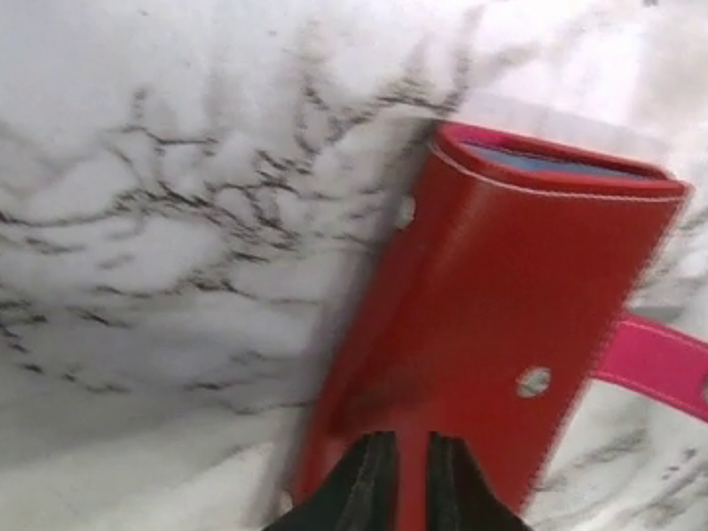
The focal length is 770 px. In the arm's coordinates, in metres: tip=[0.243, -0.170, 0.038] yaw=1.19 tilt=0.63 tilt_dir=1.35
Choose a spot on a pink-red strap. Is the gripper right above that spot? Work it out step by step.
Pink-red strap: pixel (652, 359)
Spot straight below the gripper: (386, 420)
Gap right in the picture ~ 0.076 m
Gap up in the picture ~ -0.023 m, after correcting for the viewing angle (in raw pixels, the point is above the landing spot)
Picture right, in the arm's axes = (cos(yaw), sin(yaw)) = (cos(1.19), sin(1.19)) = (0.372, 0.928)
Picture up, in the arm's axes = (-sin(yaw), cos(yaw)) = (-0.928, 0.372)
Move = gap right * picture right + gap up * picture up = 0.076 * (0.372, 0.928) + (-0.023) * (-0.928, 0.372) = (0.050, 0.062) m
New position = tip + move = (0.243, -0.170) + (0.050, 0.062) = (0.293, -0.108) m
Distance to move = sqrt(0.050**2 + 0.062**2) = 0.080 m
Lined up (within 0.02 m)? 0.080 >= 0.02, so no
